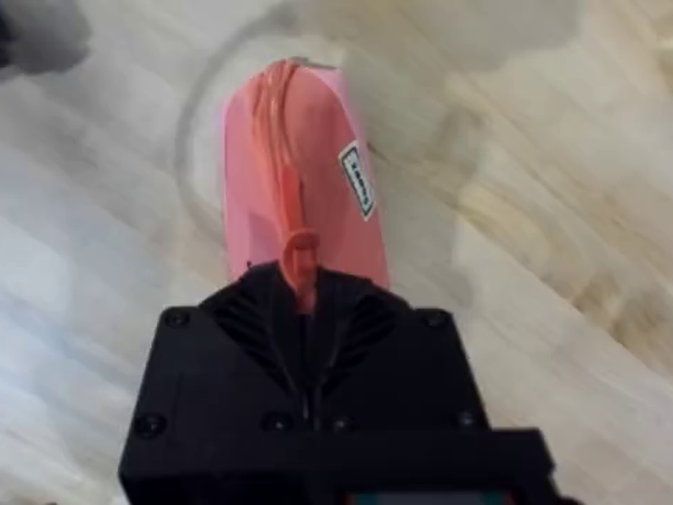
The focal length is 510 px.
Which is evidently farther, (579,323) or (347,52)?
(579,323)

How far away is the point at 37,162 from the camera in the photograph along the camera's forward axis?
0.308 metres

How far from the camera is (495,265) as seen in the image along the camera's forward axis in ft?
1.131

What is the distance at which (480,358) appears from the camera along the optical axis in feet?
1.214

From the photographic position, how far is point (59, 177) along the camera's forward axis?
1.024 feet

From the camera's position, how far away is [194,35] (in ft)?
0.939

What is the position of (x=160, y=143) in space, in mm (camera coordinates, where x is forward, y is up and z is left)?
(307, 67, 108)

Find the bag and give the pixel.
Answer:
[296, 160]

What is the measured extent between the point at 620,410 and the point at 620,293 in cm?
9.5

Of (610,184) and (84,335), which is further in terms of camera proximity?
(84,335)

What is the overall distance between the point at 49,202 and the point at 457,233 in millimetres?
263

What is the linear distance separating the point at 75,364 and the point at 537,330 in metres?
0.329

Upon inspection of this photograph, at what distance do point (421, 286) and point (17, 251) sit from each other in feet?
0.888

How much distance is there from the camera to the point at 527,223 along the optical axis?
33.5cm

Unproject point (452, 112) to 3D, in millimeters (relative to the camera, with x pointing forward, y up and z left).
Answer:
(308, 83, -68)

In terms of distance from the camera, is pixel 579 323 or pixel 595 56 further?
pixel 579 323

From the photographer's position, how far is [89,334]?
13.92 inches

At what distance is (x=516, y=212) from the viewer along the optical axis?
332 millimetres
